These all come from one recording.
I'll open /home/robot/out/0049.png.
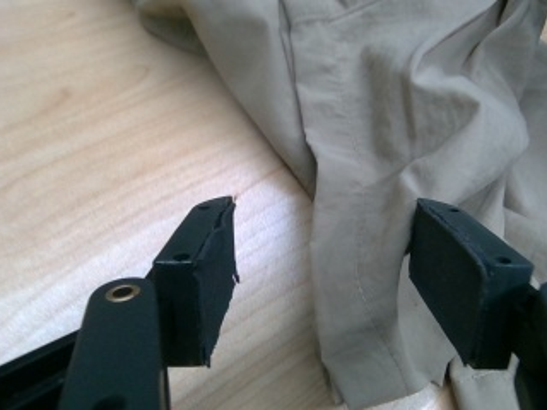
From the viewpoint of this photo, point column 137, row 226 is 16.1 cm away.
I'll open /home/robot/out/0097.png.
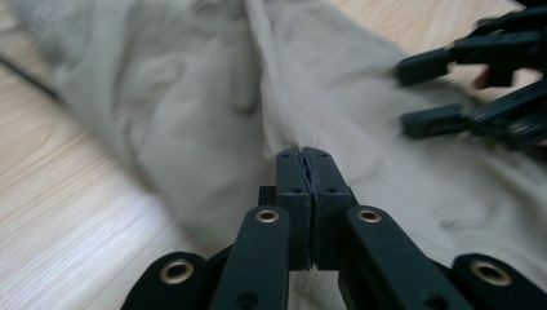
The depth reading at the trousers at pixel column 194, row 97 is 19.4 cm.
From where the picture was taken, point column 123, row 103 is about 18.2 cm away.
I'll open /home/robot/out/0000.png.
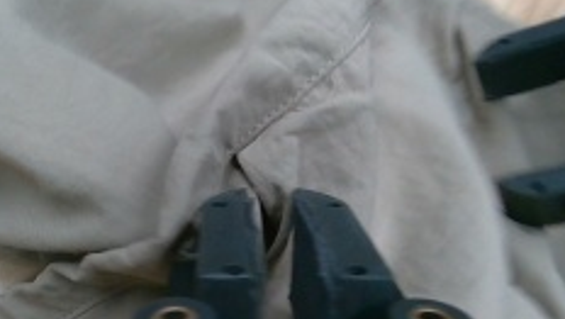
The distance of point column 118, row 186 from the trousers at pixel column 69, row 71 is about 4.8 cm.
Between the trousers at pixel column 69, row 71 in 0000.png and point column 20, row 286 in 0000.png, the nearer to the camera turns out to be point column 20, row 286 in 0000.png.
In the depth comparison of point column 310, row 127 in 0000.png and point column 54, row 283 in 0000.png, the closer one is point column 54, row 283 in 0000.png.
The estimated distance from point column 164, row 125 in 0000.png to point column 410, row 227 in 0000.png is 8.4 cm.
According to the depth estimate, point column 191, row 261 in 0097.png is 6.1 cm from the camera.
